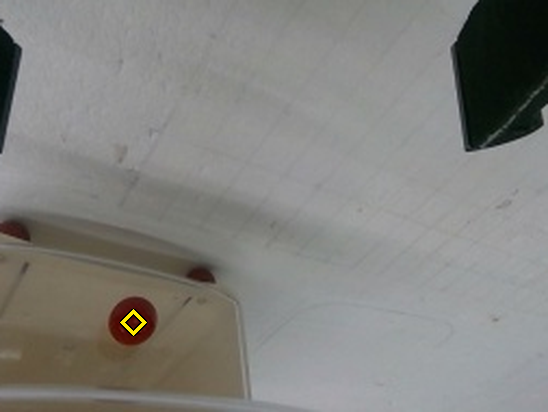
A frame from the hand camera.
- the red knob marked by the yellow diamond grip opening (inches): 0.6
